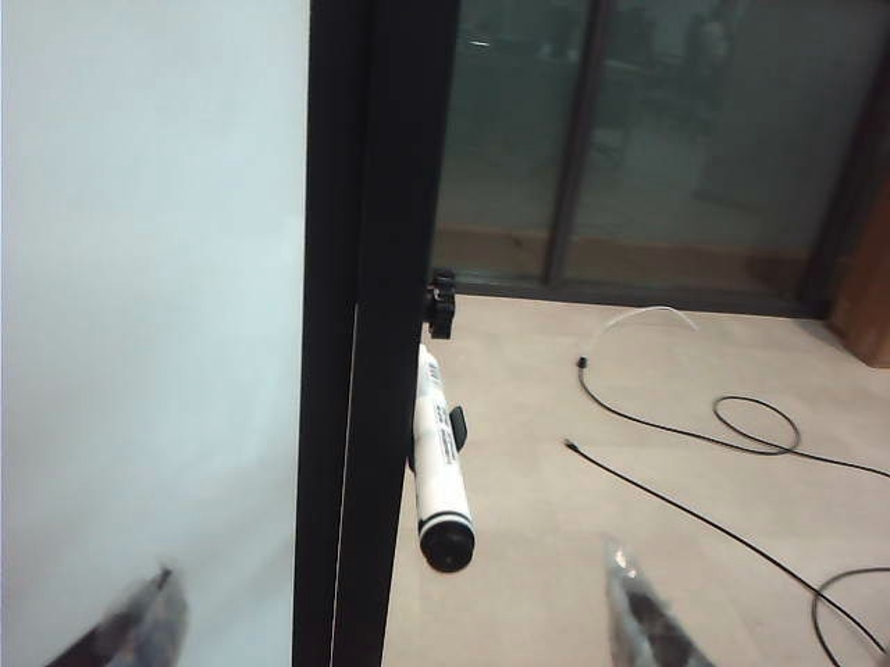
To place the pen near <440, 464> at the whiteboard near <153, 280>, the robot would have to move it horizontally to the left in the image.
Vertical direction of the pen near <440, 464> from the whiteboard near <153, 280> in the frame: down
